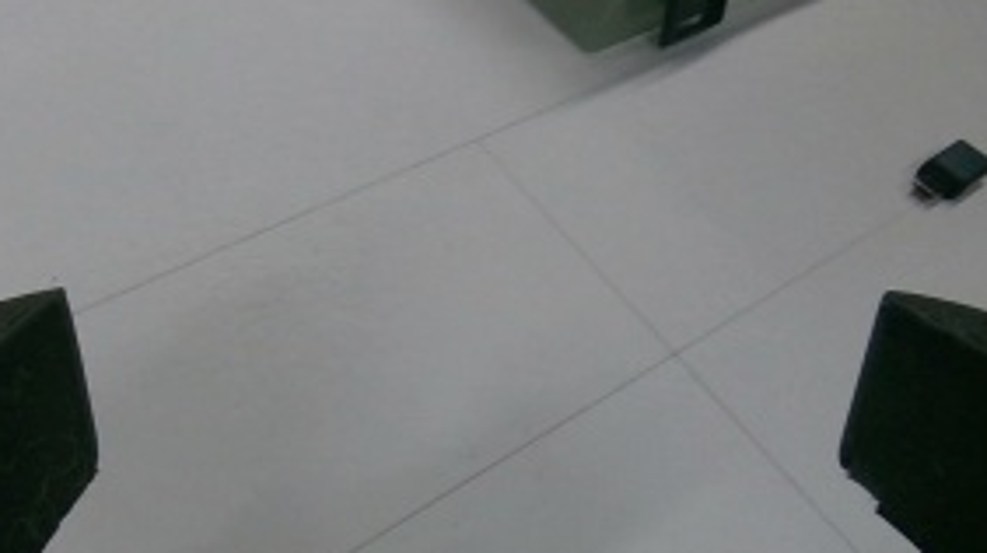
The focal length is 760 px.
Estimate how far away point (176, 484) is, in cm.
17.8
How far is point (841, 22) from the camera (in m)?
0.283
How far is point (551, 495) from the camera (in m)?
0.183
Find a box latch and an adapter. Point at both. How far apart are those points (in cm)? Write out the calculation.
Box latch: pixel (687, 1), depth ≈ 24.9 cm
Adapter: pixel (953, 166), depth ≈ 23.7 cm
Difference in the image plane ≈ 9.8 cm
Depth difference = 24.9 - 23.7 = 1.2 cm
Straight-line distance = √(difference in the image plane² + depth difference²) = √(9.8² + 1.2²) = 9.9 cm
